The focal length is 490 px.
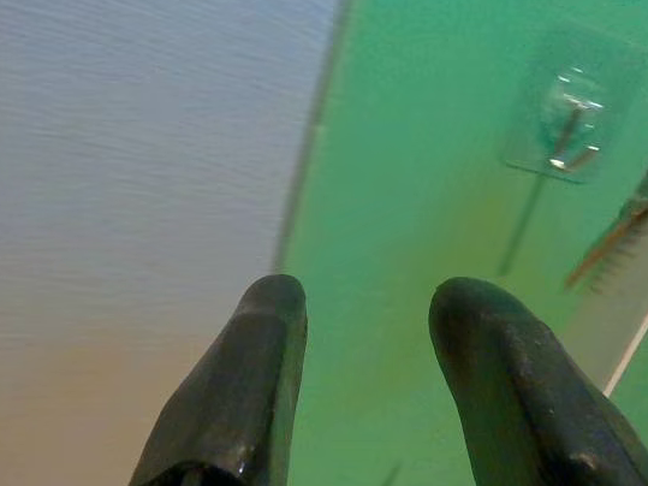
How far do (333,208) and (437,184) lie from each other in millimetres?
45

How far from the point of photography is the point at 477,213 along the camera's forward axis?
0.21m

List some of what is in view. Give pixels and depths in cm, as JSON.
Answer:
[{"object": "hook", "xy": [568, 117], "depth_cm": 20.6}]

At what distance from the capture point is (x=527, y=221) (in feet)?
0.72

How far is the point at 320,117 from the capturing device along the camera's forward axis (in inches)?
7.54

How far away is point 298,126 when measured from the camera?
0.19m

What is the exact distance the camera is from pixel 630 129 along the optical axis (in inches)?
8.46

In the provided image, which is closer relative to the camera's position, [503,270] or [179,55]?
[179,55]

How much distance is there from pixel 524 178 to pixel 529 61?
0.156 feet

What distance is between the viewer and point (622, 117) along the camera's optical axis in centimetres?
21.2

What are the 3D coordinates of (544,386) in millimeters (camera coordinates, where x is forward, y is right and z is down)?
(61, 28, 18)

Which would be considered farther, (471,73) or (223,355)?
(471,73)

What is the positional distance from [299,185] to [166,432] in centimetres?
14.7

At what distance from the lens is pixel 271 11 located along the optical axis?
0.18 meters

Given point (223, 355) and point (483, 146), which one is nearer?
point (223, 355)

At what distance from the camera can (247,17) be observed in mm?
177

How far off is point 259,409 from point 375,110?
0.15 meters

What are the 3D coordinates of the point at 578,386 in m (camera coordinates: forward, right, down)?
(0.062, 0.033, 0.019)
